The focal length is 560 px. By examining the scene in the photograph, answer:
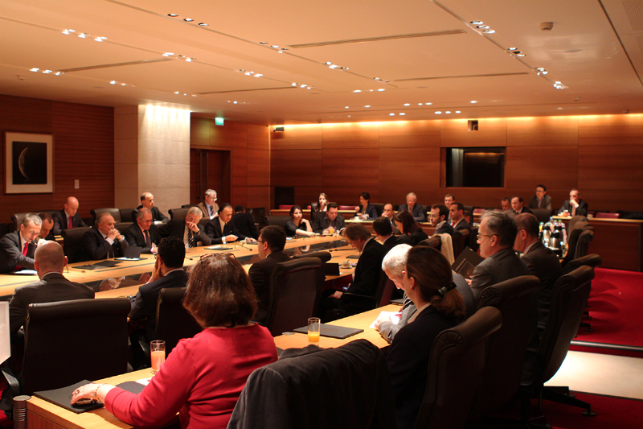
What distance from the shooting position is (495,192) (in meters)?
14.0

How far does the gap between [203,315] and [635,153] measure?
1304cm

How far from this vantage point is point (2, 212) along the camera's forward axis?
1021 cm

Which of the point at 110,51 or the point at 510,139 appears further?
the point at 510,139

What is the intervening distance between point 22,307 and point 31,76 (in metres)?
5.79

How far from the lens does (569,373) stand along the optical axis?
4898mm

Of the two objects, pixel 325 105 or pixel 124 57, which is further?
pixel 325 105

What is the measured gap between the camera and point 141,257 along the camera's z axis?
20.4ft

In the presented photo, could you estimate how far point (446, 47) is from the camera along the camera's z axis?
19.5 ft

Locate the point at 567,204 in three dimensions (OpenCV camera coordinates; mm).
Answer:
(5443, -231, 12281)

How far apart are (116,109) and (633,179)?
11529 mm

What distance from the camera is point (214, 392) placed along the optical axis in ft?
6.15

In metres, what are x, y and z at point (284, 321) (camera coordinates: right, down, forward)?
(-0.28, 0.82, 4.27)

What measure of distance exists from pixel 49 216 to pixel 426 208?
882 cm

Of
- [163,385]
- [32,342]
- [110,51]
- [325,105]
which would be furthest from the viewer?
[325,105]

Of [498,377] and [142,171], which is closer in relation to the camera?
[498,377]

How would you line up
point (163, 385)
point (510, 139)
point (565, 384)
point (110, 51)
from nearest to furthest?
point (163, 385) < point (565, 384) < point (110, 51) < point (510, 139)

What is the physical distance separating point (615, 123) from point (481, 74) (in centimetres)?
682

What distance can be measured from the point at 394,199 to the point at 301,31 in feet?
33.0

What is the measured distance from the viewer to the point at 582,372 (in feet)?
16.3

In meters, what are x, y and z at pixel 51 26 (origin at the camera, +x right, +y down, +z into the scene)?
(-2.58, -1.79, 5.32)

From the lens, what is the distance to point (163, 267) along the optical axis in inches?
153

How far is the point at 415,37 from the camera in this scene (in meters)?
5.54
